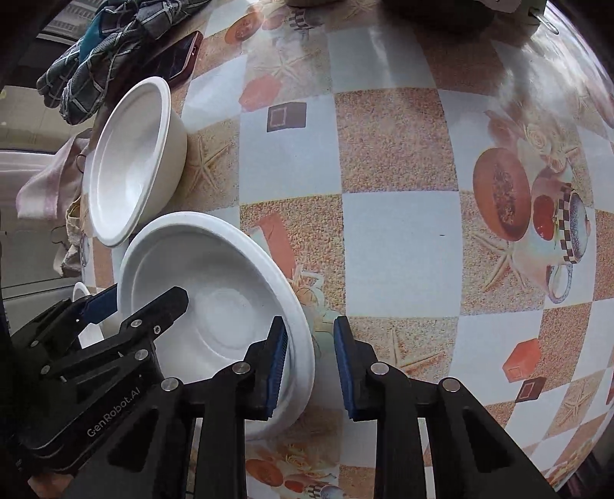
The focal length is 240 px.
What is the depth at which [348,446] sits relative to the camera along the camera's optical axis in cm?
14.0

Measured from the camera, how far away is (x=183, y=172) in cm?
15.8

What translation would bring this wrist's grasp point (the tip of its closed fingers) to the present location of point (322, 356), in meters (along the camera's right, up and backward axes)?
(0.007, -0.022, -0.008)

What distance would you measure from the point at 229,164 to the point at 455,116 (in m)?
0.15

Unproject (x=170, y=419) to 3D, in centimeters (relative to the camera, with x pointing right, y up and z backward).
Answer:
(-3.9, -4.4, -4.7)

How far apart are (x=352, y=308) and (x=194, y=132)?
0.575 ft

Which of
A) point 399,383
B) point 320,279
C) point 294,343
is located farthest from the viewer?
point 320,279

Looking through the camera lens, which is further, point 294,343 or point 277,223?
point 277,223

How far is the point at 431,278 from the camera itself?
0.12m

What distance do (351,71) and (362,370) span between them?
167 millimetres

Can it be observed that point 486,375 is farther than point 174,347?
No

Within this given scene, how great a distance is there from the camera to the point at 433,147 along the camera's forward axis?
107 millimetres

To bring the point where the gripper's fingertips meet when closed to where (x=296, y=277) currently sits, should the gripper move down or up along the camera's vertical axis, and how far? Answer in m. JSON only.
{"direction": "up", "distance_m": 0.027}

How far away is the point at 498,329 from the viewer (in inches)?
4.06

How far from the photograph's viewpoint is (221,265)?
0.14m

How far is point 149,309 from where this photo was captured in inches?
4.31

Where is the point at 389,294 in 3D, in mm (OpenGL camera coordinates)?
(44, -18, -123)

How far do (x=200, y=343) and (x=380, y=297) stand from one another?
128 millimetres

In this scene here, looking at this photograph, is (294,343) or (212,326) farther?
(212,326)

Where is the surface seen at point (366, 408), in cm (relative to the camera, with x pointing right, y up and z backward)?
(1.8, -4.7, -6.4)

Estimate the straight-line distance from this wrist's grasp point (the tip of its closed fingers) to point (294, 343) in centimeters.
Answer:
2.5

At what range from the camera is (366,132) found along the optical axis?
118 mm

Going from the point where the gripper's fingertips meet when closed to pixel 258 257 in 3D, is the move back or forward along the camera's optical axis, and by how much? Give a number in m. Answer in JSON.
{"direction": "back", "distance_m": 0.023}

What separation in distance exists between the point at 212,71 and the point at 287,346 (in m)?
0.22

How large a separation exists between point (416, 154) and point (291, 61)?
0.11 m

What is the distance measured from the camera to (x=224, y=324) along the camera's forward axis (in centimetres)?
14.9

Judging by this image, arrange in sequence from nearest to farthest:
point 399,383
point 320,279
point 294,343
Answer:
point 399,383, point 294,343, point 320,279
